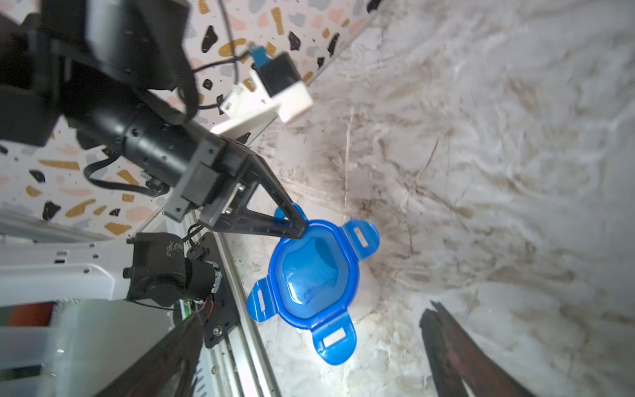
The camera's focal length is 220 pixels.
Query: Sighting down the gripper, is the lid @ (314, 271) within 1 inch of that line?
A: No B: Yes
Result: A
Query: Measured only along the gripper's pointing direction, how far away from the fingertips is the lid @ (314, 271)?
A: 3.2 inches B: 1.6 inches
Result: A
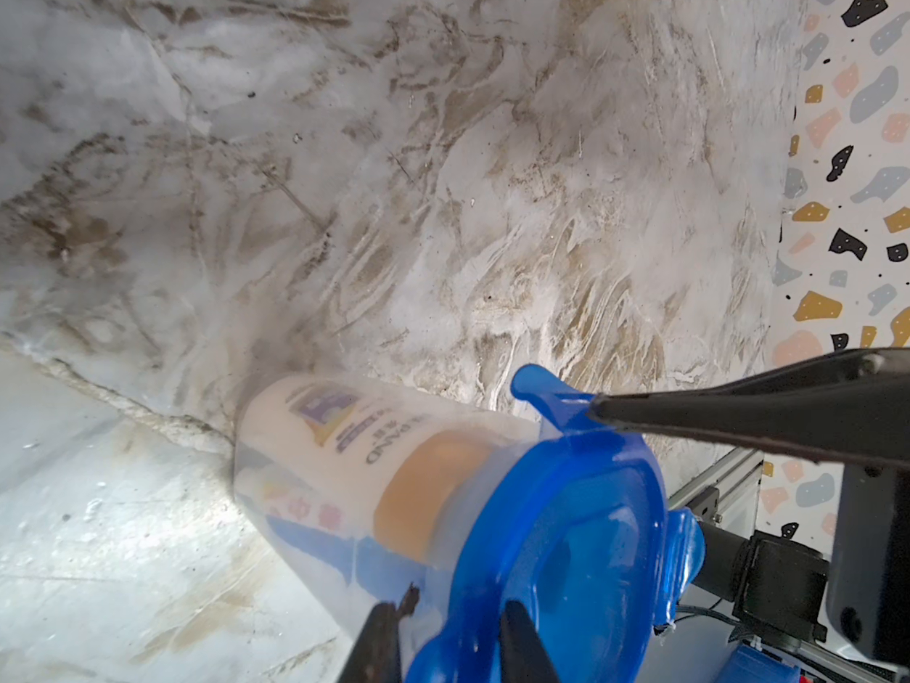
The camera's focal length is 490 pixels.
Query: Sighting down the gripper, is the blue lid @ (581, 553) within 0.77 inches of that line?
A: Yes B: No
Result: B
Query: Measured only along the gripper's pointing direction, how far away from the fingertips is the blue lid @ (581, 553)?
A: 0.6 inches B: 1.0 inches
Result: B
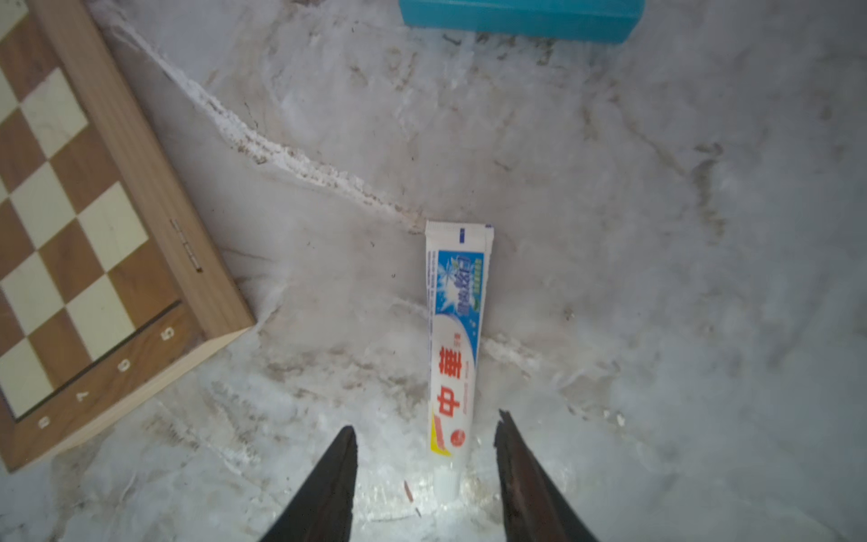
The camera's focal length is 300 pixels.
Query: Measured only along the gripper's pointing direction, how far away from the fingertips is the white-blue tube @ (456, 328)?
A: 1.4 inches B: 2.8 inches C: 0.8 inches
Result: A
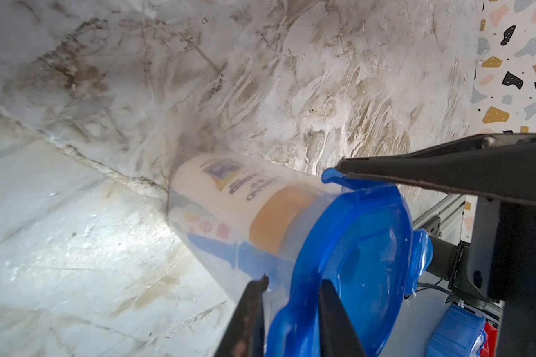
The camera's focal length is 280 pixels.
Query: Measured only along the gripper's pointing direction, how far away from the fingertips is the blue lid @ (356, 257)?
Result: 0.8 inches
